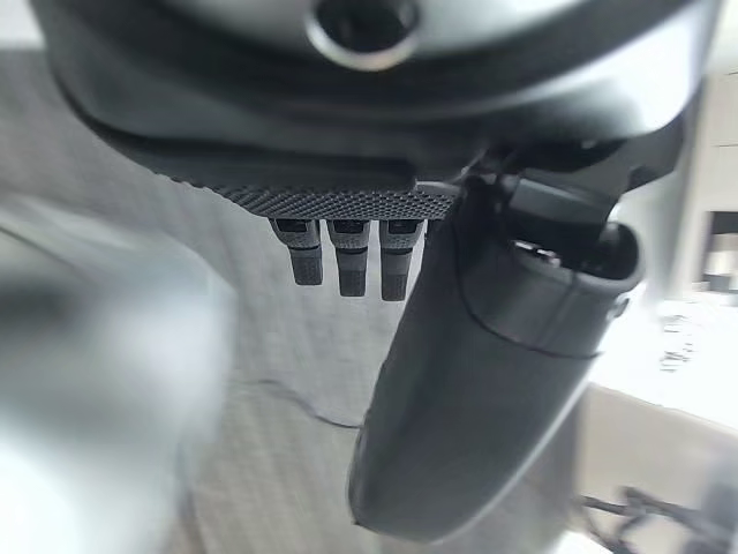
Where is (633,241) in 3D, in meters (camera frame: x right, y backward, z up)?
(0.042, -0.059, 0.008)

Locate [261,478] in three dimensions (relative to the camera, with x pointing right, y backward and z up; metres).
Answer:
(-0.262, -0.743, -0.397)

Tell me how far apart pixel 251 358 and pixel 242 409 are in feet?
0.341

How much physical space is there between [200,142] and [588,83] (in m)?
0.054

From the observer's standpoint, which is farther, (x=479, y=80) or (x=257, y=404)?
(x=257, y=404)

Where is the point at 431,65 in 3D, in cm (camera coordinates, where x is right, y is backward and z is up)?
(0.6, -4.2, 2.7)

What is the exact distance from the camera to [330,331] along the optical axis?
31.21 inches

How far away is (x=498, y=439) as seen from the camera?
70 mm

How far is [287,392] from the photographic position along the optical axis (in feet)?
2.464

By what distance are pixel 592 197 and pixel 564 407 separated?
3.8cm

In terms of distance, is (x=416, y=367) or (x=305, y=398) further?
(x=305, y=398)

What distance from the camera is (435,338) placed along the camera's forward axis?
0.214 feet

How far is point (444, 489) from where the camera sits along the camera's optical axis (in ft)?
0.266

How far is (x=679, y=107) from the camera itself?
0.156 feet

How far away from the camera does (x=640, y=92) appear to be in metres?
0.044

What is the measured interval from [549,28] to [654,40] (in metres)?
0.012

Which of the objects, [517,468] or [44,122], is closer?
[517,468]

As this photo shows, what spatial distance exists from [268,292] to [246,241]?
0.107 metres

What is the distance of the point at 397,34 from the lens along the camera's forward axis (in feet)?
0.130

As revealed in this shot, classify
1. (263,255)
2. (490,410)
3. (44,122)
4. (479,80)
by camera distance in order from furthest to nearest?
(263,255)
(44,122)
(490,410)
(479,80)

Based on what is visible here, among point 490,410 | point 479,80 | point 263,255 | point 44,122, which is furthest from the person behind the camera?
point 263,255

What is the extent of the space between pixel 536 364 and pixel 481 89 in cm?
4.4

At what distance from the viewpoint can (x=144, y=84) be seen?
0.148ft
